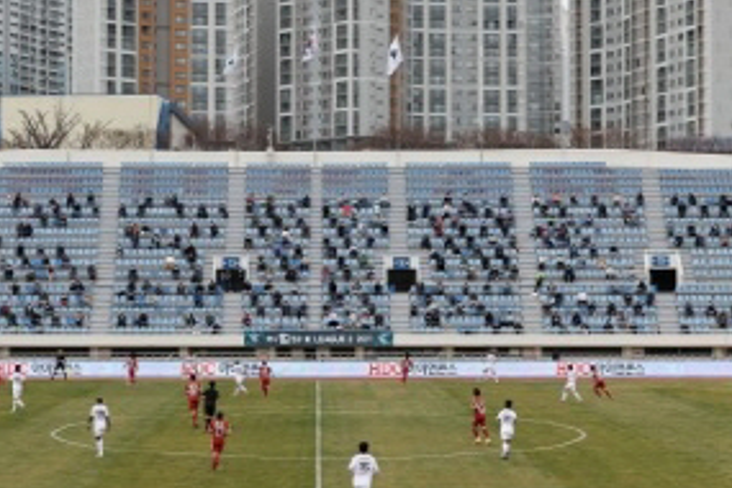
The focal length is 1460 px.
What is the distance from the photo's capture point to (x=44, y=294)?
235 feet

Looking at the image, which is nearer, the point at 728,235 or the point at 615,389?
the point at 615,389

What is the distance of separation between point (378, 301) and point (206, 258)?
941cm

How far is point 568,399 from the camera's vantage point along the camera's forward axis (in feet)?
172

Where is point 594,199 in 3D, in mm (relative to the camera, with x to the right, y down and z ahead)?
(12397, -2432, 79888)

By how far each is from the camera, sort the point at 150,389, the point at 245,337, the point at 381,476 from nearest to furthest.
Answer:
the point at 381,476 → the point at 150,389 → the point at 245,337

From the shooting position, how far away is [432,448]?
1526 inches

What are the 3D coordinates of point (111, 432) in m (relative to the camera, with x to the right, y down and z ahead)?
(-7.22, 5.36, 41.31)

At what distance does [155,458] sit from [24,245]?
4090 centimetres

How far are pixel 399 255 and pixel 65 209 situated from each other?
719 inches

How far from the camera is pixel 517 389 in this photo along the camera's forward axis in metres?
57.1

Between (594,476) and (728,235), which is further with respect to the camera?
(728,235)

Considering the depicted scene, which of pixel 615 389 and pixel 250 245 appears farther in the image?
pixel 250 245

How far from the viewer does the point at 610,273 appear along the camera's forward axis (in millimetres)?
74124

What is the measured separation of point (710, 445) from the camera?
39.3 m

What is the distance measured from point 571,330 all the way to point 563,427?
26465 millimetres

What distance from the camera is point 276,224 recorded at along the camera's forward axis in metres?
77.5

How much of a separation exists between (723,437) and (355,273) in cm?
3474

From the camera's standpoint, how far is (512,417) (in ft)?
119

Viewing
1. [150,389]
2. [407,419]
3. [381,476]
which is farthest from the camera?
[150,389]

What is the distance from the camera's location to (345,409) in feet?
160

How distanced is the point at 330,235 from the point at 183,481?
1753 inches

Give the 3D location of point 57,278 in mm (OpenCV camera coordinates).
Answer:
(-15394, 1739, 72596)
